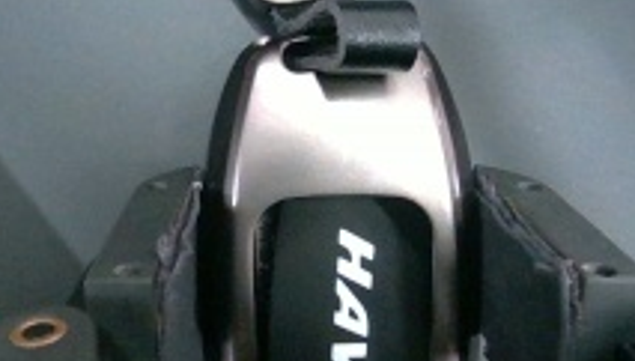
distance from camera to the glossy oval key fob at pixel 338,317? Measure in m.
About 0.084 m
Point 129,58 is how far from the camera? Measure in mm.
About 108 mm
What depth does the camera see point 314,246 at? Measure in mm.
About 85 mm
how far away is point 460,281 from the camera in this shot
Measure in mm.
About 86 mm
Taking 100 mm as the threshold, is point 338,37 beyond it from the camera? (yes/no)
No
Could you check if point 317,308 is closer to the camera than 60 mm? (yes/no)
No
